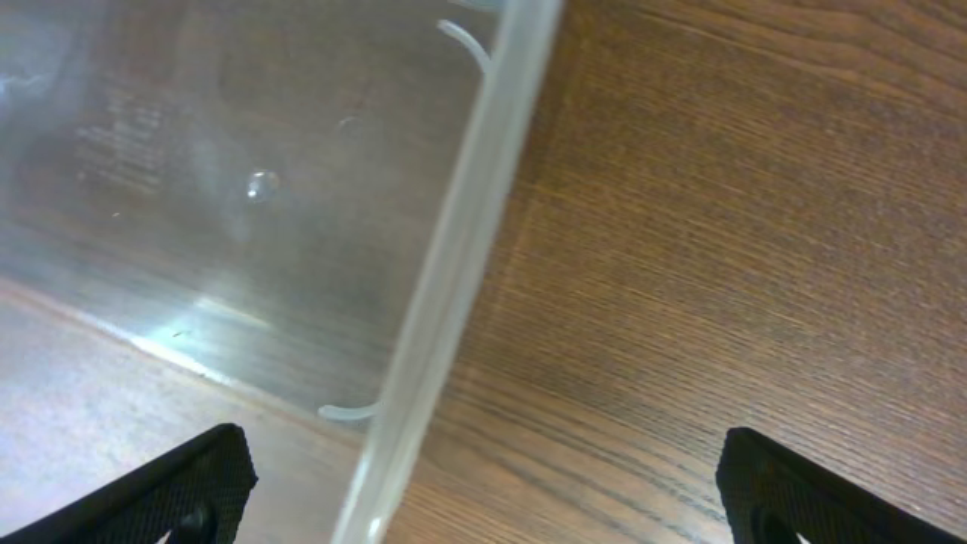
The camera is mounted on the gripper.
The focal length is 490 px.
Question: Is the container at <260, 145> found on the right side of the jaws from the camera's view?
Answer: Nope

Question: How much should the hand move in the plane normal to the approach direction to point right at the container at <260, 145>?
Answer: It's 82 mm to the left and 38 mm up.

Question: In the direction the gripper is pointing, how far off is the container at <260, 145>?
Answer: The container at <260, 145>: 111 mm.

